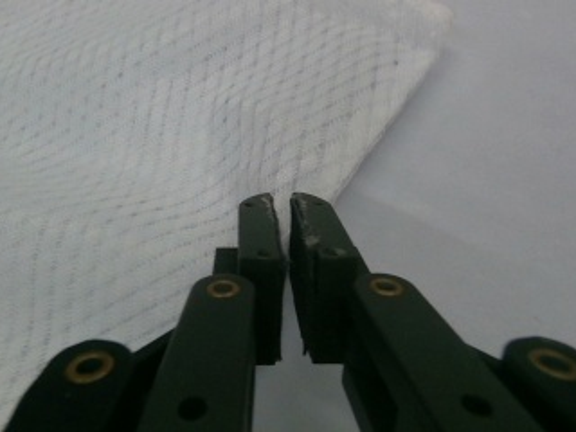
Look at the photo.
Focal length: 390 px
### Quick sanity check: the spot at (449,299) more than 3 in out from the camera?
Yes

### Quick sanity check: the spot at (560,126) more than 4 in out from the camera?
Yes

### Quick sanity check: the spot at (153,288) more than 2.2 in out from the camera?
Yes

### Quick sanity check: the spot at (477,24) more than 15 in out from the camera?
No

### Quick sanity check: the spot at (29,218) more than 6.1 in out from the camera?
No

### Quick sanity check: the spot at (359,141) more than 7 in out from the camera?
No

